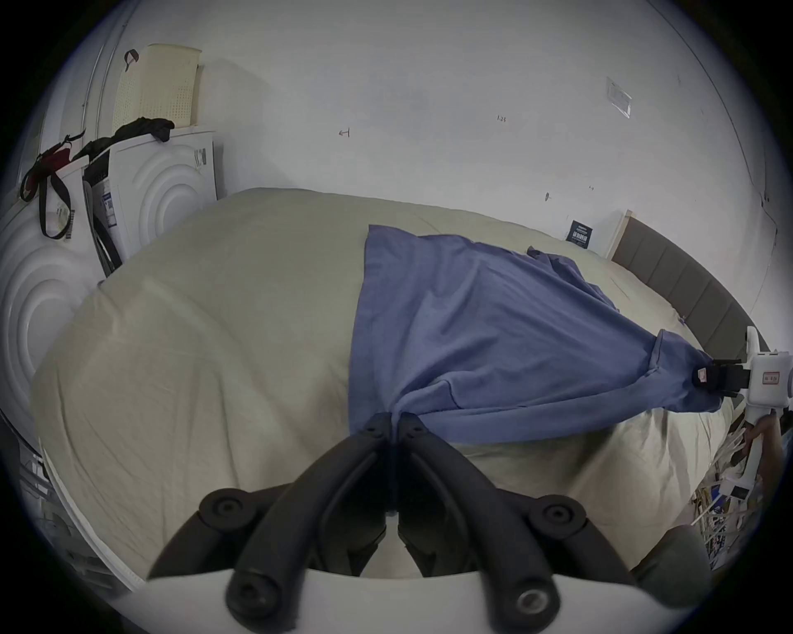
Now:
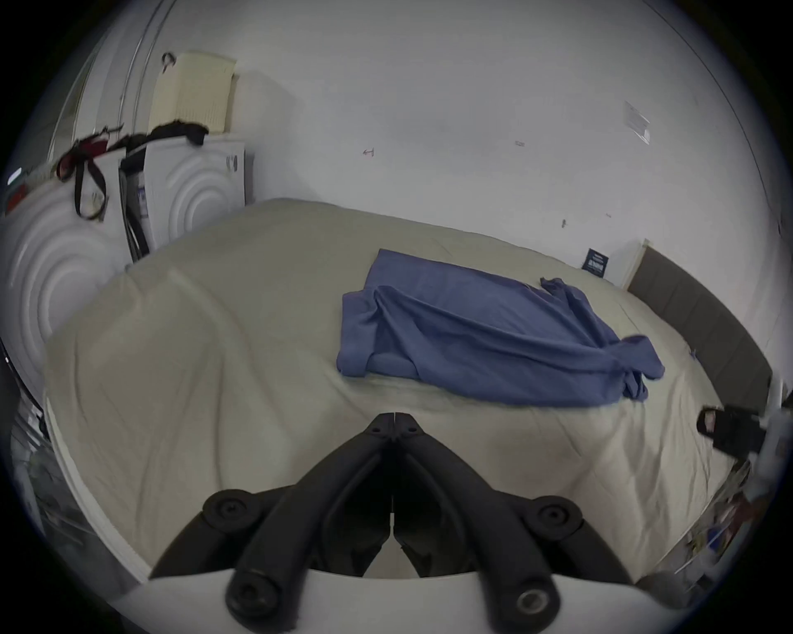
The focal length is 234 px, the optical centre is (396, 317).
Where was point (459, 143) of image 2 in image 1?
[438, 119]
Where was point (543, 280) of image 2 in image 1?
[535, 254]
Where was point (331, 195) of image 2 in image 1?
[306, 180]
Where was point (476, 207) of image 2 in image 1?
[458, 183]
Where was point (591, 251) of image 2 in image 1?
[575, 223]
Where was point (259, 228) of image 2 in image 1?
[236, 221]
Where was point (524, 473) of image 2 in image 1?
[553, 453]
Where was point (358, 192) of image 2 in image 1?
[335, 175]
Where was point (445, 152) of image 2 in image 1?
[424, 129]
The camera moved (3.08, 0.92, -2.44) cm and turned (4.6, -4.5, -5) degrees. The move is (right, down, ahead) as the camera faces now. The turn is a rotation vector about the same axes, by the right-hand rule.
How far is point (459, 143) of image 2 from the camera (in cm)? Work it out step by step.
Same point in image 1: (438, 119)
Lens distortion: too large to triangulate
Estimated depth ~ 79.7 cm
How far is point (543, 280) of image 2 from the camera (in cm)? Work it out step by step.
Same point in image 1: (535, 254)
Lens distortion: too large to triangulate
Estimated depth ~ 56.9 cm
